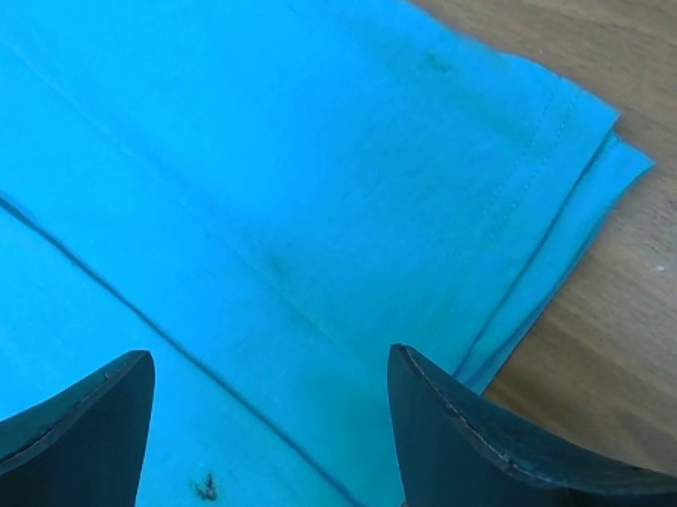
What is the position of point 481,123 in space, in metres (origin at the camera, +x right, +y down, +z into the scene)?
(0.044, -0.040, 0.187)

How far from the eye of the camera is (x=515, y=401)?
0.620 ft

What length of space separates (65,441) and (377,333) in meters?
0.127

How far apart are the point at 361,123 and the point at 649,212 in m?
0.091

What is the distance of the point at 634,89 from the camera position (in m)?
0.175

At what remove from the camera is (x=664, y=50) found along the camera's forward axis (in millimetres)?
173

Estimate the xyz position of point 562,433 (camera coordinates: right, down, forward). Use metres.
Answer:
(0.070, 0.056, 0.185)

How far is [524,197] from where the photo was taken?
0.185 meters

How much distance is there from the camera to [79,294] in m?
0.239

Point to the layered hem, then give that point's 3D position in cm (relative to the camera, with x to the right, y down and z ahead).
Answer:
(184, 150), at (-5.9, -3.9, 22.0)

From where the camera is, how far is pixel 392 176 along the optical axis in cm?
19.7

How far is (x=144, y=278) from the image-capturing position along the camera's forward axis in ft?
0.751

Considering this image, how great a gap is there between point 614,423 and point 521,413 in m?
0.026

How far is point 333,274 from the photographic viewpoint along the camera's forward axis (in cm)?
20.4

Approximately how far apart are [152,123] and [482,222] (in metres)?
0.129

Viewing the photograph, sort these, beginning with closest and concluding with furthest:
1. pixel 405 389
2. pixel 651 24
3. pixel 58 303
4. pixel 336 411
pixel 405 389 < pixel 651 24 < pixel 336 411 < pixel 58 303

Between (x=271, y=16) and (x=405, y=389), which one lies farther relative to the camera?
(x=271, y=16)

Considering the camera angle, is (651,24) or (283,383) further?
(283,383)
